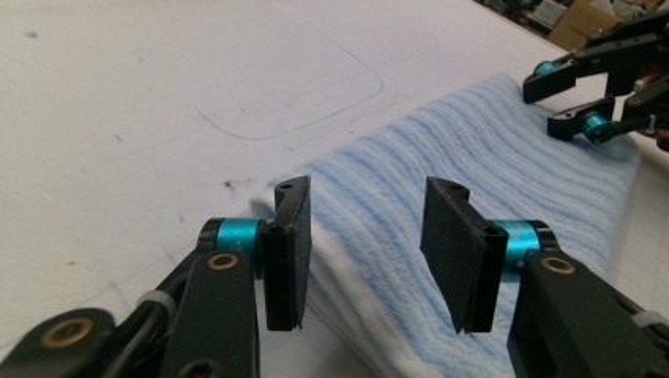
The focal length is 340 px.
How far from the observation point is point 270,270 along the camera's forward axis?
0.241ft

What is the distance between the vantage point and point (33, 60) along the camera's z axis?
0.182 m

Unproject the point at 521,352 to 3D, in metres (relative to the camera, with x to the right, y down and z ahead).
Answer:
(0.038, 0.033, 0.069)

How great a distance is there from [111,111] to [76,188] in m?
0.052

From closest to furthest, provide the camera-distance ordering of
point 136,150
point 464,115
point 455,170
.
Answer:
point 136,150
point 455,170
point 464,115

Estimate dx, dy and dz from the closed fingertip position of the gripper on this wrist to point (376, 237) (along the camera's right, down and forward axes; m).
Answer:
(0.007, 0.011, 0.020)

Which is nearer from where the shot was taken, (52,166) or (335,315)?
(335,315)

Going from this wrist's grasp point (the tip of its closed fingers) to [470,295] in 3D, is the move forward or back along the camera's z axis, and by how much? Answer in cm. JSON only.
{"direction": "back", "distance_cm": 3.8}

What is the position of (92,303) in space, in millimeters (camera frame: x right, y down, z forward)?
(-80, 38, 112)

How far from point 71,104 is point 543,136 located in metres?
0.301

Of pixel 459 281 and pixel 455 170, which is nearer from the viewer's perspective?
pixel 459 281

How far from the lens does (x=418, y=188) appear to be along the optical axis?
6.98 inches

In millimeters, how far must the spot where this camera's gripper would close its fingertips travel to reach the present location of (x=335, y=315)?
37

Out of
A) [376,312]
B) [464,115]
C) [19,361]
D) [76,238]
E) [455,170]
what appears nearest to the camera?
[19,361]

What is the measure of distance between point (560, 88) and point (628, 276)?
0.503ft

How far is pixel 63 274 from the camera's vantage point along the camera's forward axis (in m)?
0.116

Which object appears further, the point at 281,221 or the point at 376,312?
the point at 376,312

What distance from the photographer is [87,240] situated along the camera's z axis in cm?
12.5

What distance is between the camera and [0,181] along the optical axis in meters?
0.132

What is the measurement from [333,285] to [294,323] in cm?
3.1

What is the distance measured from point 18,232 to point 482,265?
0.152 meters

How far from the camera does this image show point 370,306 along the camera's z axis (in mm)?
103

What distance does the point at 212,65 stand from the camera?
0.726ft

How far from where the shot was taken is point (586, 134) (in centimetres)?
23.8

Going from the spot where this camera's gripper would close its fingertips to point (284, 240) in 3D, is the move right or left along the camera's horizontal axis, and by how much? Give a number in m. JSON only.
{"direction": "left", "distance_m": 0.020}

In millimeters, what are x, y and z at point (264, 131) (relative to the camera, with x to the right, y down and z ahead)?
(-39, -32, 192)

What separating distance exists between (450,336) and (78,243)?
0.444 ft
